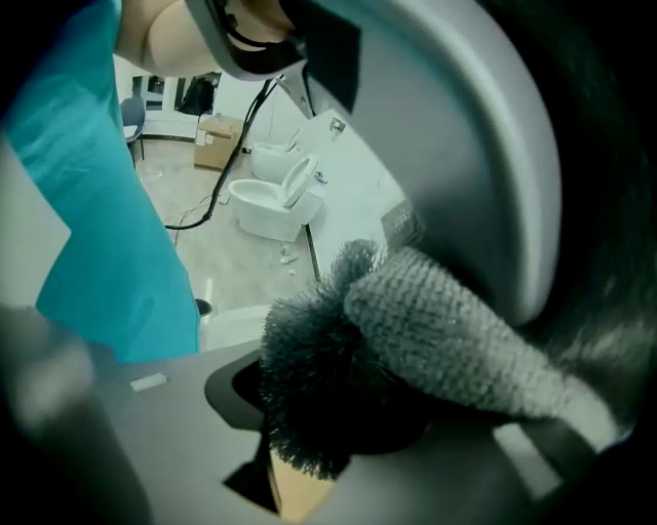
1. Which one is less deep in the scene, point <309, 175> or point <242, 257>?
point <309, 175>
2. Point <196, 173> and point <261, 305>: which is further from the camera?
point <196, 173>
3. In this photo, does point <331, 230> lie less than 6.7 feet from the point the shot was taken from? (Y/N)
Y
4. How far does point <280, 244> sit from point <218, 167> in feet?
approximately 4.4 feet
5. Tell me the distance between the camera and point <218, 167>. In feet, please.
approximately 5.0 feet
